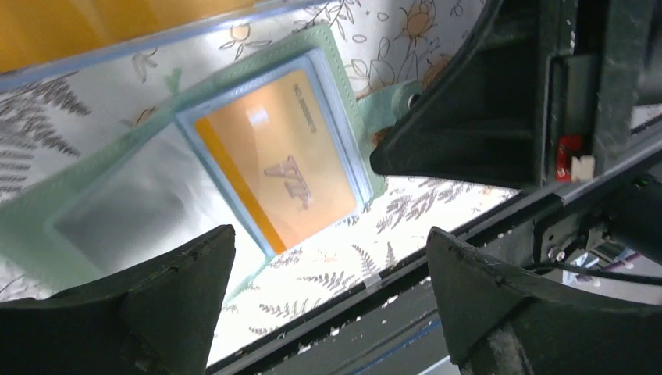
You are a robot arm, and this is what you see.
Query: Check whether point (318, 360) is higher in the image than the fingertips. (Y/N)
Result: N.
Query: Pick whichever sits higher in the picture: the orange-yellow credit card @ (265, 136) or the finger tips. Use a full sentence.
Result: In the picture, the orange-yellow credit card @ (265, 136) appears higher than the finger tips.
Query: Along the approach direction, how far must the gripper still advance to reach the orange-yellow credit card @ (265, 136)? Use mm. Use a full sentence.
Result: The orange-yellow credit card @ (265, 136) lies ahead of the gripper tips, along the gripper axis, by 48 millimeters.
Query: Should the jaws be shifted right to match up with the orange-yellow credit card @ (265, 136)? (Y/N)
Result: N.
